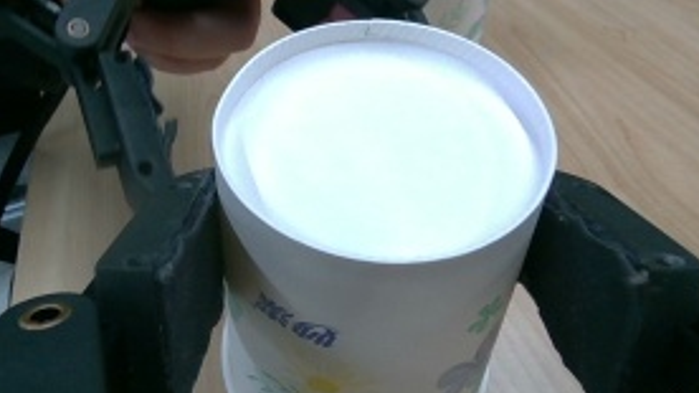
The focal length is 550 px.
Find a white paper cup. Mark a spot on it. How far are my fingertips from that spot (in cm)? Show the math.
Where the fingertips would meet: at (371, 221), depth ≈ 11.2 cm
White paper cup: at (386, 140), depth ≈ 8.8 cm
Forward = object depth − fingertip depth = 8.8 − 11.2 = -2.4 cm
Right of the fingertips ≈ 0.0 cm
Down from the fingertips ≈ -1.5 cm
Total distance = √(forward² + right² + down²) = √((-2.4)² + 0.0² + (-1.5)²) = 2.8 cm
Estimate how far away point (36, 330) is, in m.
0.064
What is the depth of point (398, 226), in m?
0.079
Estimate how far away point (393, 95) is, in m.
0.094
